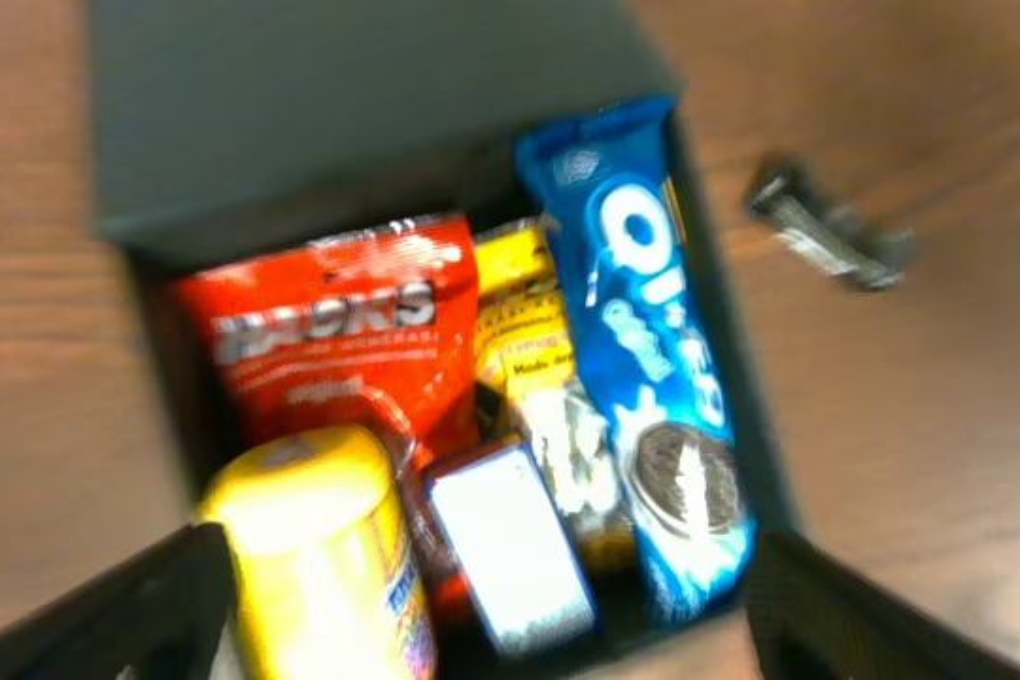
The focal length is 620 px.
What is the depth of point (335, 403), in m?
0.219
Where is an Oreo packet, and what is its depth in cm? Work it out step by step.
Location: (594, 163)
Opposite edges: (592, 115), (687, 620)
Size in the image = sqrt((687 - 592)^2 + (620 - 115)^2) = 514 px
Real size: about 17.5 cm
Depth = focal length * real size / size in the image = 620 * 17.5 / 514 = 21.1 cm
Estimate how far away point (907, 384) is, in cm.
31.5
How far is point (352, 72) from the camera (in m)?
0.213
